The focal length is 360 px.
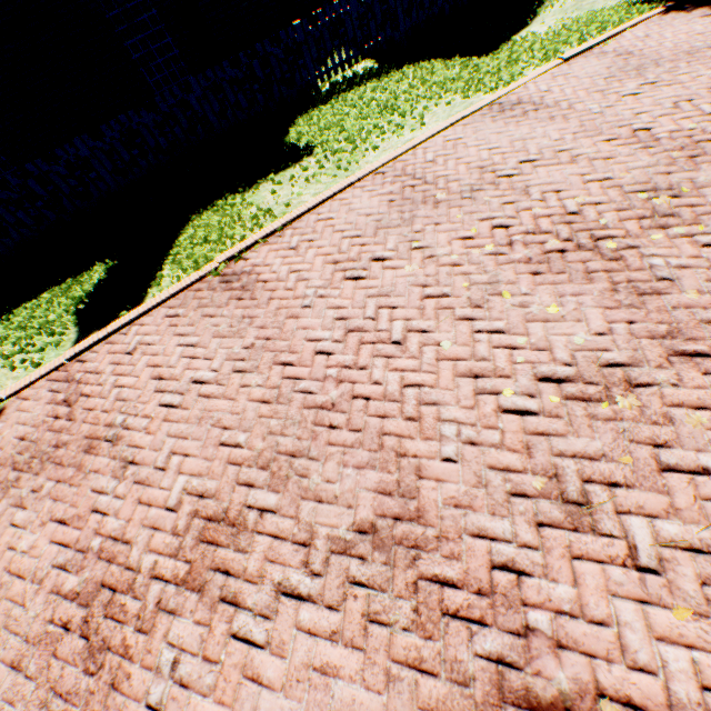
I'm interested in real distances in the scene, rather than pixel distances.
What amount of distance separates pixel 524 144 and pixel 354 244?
3.05 metres

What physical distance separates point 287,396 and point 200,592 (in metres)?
1.76

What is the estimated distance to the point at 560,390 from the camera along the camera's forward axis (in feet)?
9.71

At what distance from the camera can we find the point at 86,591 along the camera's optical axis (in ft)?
9.89

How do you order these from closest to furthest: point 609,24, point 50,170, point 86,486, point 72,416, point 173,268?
point 86,486
point 72,416
point 173,268
point 50,170
point 609,24

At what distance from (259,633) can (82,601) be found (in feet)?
5.48

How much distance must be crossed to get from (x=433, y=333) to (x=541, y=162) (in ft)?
10.8

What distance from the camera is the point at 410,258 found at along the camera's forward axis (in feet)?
14.5

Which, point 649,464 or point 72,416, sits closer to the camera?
point 649,464

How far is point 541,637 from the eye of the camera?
212 cm

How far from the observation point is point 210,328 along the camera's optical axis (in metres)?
4.66

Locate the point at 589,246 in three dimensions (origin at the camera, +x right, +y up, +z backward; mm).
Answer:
(2499, 1169, -3799)

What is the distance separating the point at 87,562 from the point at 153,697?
133 cm

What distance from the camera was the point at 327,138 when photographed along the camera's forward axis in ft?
22.7

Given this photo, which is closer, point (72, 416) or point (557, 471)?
point (557, 471)

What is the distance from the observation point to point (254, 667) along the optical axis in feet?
7.87

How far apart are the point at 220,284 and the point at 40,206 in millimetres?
5614

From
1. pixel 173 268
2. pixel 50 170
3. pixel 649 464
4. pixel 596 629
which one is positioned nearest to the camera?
pixel 596 629

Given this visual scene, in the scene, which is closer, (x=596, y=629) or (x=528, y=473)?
(x=596, y=629)

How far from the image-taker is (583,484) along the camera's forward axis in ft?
8.27

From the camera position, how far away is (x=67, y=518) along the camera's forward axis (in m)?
3.50

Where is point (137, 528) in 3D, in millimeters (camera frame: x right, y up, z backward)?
(-1987, -1573, -3236)

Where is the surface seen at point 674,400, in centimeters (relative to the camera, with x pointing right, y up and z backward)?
(241, -34, -269)
